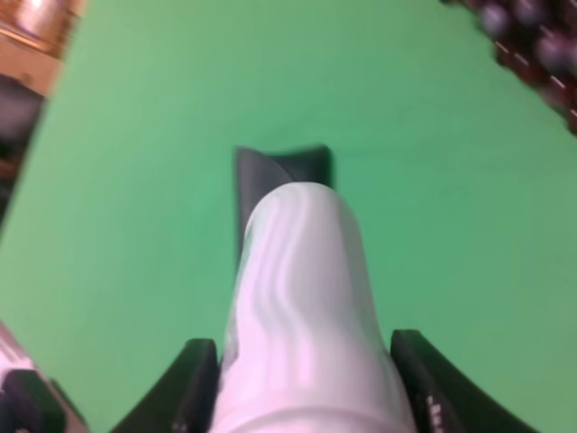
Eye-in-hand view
The 3D distance between the point at <467, 52> and the point at <192, 258> comes to 27 cm.
In this image, the depth of the point at <254, 70> is roughly 48 cm.
Going straight from the point at <61, 126> to the point at <425, 33> covers 46 cm.
